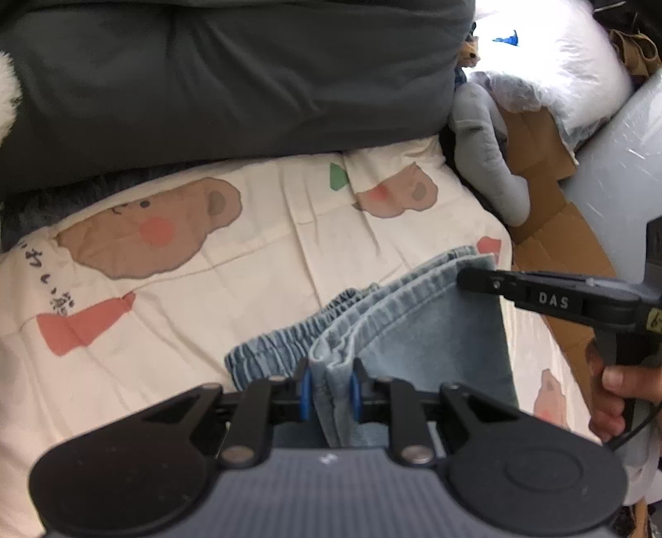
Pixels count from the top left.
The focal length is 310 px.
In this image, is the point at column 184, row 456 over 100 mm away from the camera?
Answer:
Nope.
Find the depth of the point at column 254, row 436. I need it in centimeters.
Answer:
~6.5 cm.
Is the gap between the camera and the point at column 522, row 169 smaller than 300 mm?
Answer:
Nope.
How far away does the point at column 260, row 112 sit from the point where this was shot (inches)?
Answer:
~10.7 in.
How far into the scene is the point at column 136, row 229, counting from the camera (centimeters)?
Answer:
~23.3 cm.
